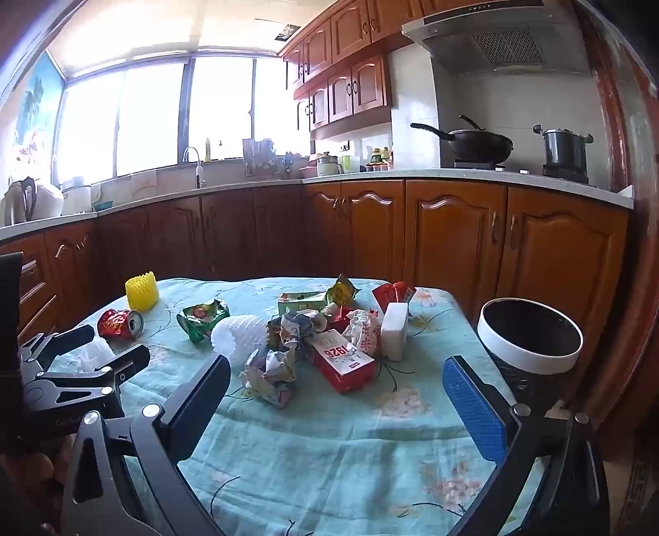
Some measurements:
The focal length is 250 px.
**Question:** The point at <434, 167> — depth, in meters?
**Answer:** Its depth is about 1.150 meters.

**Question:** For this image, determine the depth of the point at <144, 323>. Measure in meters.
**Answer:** Its depth is about 0.412 meters.

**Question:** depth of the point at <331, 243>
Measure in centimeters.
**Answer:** Approximately 153.4 centimeters.

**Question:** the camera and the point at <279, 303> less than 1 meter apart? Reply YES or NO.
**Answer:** YES

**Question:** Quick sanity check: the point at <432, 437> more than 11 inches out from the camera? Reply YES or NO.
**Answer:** NO

